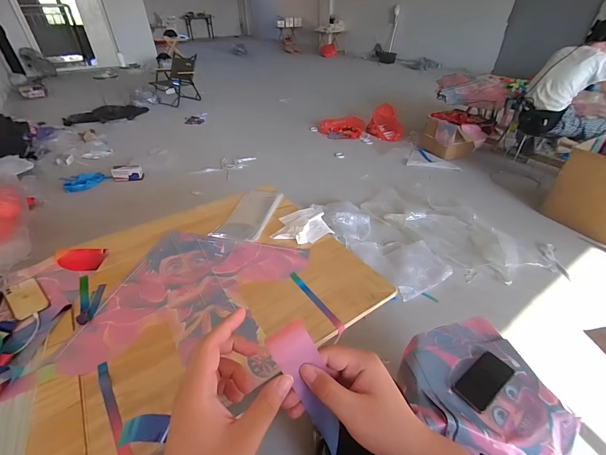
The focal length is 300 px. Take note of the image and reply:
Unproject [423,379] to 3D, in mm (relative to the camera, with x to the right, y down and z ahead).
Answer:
(300, 377, 745)

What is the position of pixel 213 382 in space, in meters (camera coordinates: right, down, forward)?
(-0.078, 0.135, 0.260)

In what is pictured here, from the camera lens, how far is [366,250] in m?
1.713

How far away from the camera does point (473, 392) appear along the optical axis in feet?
2.299

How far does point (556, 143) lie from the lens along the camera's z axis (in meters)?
2.001

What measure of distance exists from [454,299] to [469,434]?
960 millimetres

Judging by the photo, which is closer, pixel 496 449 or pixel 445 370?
pixel 496 449

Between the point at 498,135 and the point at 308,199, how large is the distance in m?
1.486

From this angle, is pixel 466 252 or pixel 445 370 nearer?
pixel 445 370

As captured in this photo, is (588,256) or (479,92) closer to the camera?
(588,256)

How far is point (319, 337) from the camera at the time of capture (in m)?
0.760

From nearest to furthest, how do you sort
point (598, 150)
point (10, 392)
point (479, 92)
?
point (10, 392), point (598, 150), point (479, 92)

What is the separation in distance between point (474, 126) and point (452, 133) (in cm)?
15.3

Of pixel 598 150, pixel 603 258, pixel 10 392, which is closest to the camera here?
pixel 10 392

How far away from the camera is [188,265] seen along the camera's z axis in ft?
3.051

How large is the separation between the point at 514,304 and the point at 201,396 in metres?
1.664

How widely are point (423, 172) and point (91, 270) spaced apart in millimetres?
2062

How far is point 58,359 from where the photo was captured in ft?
2.254

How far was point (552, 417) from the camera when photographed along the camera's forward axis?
67.2 centimetres

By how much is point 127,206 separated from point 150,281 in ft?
4.708

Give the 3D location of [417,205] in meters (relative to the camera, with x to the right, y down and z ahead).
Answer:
(0.730, -0.141, 1.900)

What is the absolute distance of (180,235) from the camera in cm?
104.6

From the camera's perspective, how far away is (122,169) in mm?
2269
